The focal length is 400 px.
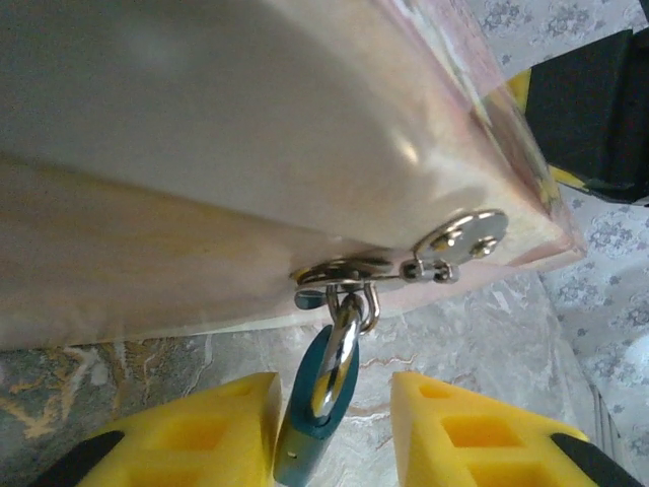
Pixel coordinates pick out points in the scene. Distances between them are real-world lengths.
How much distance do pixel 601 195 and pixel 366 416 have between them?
0.14 meters

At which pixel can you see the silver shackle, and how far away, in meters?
[340,350], 0.074 meters

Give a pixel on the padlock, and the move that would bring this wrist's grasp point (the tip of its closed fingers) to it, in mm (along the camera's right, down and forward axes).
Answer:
(302,446), offset (-7, 6, -14)

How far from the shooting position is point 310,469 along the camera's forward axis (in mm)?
86

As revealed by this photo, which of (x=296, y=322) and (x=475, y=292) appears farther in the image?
(x=475, y=292)

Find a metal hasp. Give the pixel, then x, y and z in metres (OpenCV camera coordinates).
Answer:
(340, 275), at (0.002, 0.006, 0.077)

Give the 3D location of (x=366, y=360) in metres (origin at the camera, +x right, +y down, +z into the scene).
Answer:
(0.015, 0.047, 0.161)

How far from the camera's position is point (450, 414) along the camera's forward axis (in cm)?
6.9

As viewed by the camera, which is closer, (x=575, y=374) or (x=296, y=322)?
(x=296, y=322)

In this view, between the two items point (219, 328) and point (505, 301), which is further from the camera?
point (505, 301)

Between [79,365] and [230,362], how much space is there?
3.9cm

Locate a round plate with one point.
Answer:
(465, 233)

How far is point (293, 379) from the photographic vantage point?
0.415ft

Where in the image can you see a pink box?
(204,152)

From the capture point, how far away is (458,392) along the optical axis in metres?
0.08

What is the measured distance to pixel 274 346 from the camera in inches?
4.96

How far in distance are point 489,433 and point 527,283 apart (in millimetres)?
443

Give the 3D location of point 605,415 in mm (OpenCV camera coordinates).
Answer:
(380, 235, 541)

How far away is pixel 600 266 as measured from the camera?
1.802 feet

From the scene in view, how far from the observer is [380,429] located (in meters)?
0.15

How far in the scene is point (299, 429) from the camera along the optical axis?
0.08 meters

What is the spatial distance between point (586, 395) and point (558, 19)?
496 millimetres
